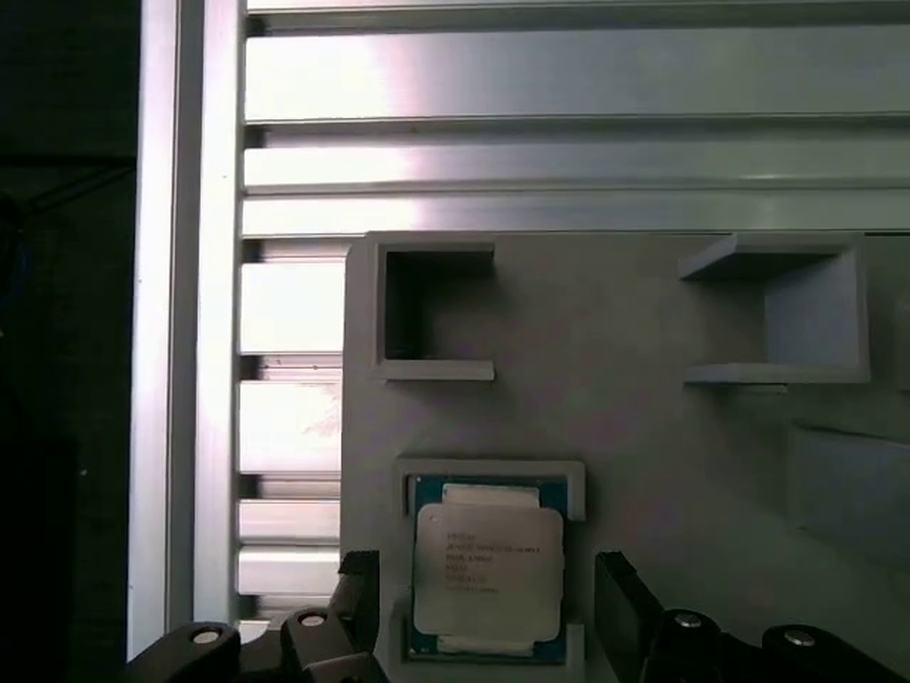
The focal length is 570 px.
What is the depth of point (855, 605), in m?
0.174
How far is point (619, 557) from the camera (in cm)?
14.3
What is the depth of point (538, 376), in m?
0.181
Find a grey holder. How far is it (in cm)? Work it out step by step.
Pixel: (811, 276)
Edges: (774, 235), (774, 383)
Span in the image = 383 - 235 = 148 px
Physical span ~ 3.8 cm
Distance = focal length * physical span / span in the image = 570 * 3.8 / 148 = 14.6 cm
